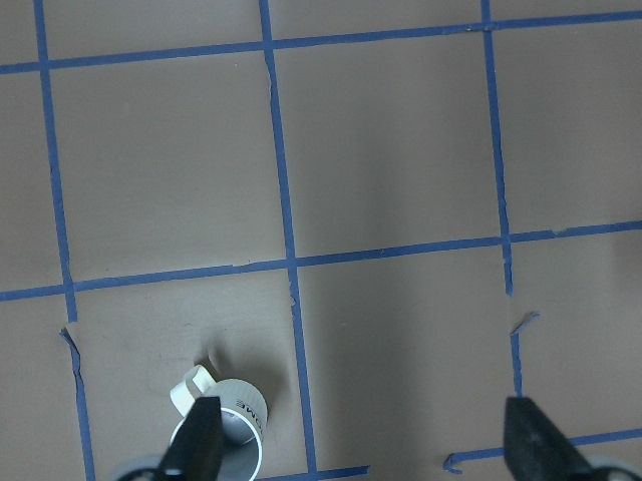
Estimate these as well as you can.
### Distance from camera to the spot at pixel (470, 445): does it exceed 47 inches? Yes or no?
no

### The spot at pixel (547, 448) or the spot at pixel (247, 101): which one is farther away from the camera?
the spot at pixel (247, 101)

### How far away does the spot at pixel (463, 108) sit from the point where this was shot, in inches?
around 20.3 inches

### I need the actual distance from the spot at pixel (547, 448) to the spot at pixel (463, 108), not the on-screen one. I need it in inches.
around 17.9 inches

### Estimate the camera's range to the spot at pixel (365, 122). I need it in inches.
around 20.1 inches

